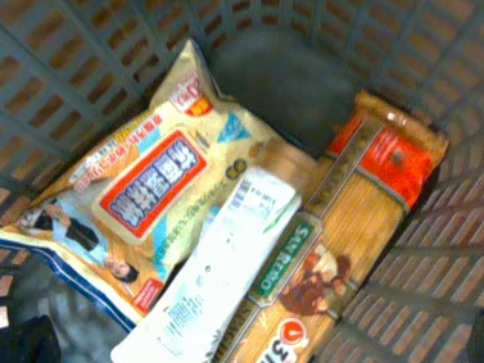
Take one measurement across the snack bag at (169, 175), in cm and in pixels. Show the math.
Actual span ≈ 19.0 cm
Edges: (65, 278), (239, 106)
Span in the image = √((239 - 65)² + (278 - 106)²) = 245 px
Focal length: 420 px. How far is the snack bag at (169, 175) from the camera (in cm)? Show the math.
Distance = focal length · actual span / span in the image = 420 · 19.0 / 245 = 32.6 cm
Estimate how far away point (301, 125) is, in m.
0.372
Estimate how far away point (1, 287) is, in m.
0.319
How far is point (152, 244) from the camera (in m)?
0.320
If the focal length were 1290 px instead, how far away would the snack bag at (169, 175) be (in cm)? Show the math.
Distance = focal length · actual span / span in the image = 1290 · 19.0 / 245 = 100.0 cm
